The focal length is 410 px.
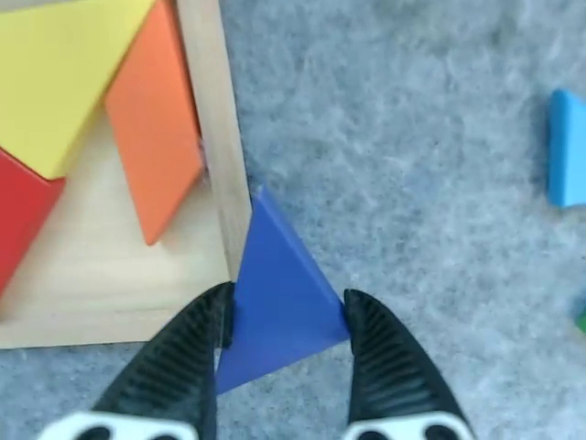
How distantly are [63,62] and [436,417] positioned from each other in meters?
0.133

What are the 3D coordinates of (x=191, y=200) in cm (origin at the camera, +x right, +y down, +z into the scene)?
(-3.8, -0.7, 13.8)

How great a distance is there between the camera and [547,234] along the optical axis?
0.135m

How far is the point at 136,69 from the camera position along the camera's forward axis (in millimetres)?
121

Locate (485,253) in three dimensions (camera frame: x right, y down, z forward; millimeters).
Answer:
(61, 11, 139)

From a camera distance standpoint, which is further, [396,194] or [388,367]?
[396,194]

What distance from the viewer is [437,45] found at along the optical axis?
12.1cm

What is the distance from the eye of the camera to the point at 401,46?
12.1 centimetres

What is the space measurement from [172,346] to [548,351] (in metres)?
0.130

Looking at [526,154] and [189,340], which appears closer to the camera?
[189,340]

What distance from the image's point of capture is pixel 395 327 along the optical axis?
10.5 cm

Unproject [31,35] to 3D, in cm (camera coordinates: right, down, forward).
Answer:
(-7.9, -5.4, 11.9)

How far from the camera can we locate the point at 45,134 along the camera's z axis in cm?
12.7

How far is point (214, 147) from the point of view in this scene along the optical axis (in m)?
0.127

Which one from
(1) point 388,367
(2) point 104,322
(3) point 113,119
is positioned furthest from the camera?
(2) point 104,322

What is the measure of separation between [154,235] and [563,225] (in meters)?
0.133

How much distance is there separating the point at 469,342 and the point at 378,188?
0.218 ft

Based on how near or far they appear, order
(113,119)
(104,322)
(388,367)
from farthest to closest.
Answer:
(104,322), (113,119), (388,367)

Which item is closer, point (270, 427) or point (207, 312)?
point (207, 312)

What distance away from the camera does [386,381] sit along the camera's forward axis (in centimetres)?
8.7

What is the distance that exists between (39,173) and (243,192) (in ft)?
0.212

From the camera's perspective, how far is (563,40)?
0.118 m

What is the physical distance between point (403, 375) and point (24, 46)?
137 millimetres
